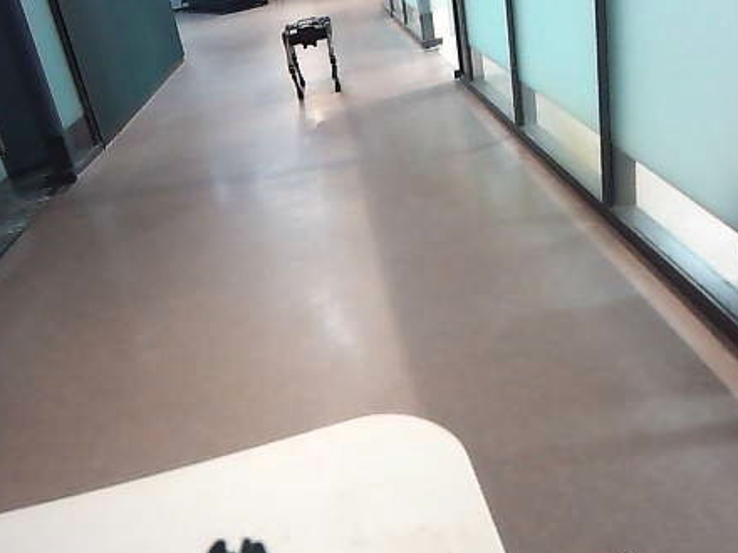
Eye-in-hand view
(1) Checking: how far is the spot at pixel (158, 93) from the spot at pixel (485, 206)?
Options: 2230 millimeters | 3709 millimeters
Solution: 3709 millimeters
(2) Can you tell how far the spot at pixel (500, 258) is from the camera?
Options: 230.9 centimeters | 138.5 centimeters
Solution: 230.9 centimeters
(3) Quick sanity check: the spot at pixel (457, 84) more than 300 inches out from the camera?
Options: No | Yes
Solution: No
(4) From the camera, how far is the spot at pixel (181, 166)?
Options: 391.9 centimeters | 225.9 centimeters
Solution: 391.9 centimeters
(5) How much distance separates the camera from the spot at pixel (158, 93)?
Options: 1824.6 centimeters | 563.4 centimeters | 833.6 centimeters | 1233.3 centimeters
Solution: 563.4 centimeters
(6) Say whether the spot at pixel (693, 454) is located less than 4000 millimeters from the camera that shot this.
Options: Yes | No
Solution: Yes
